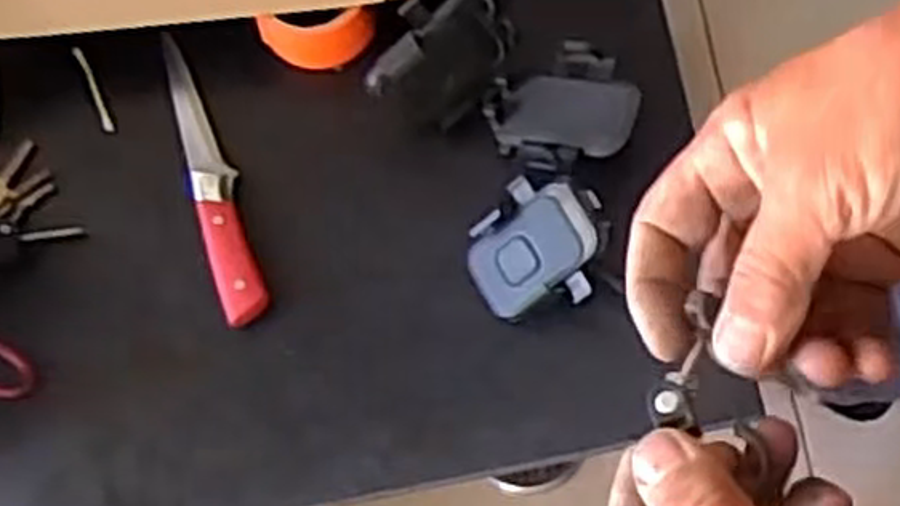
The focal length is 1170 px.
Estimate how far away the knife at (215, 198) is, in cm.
86.9
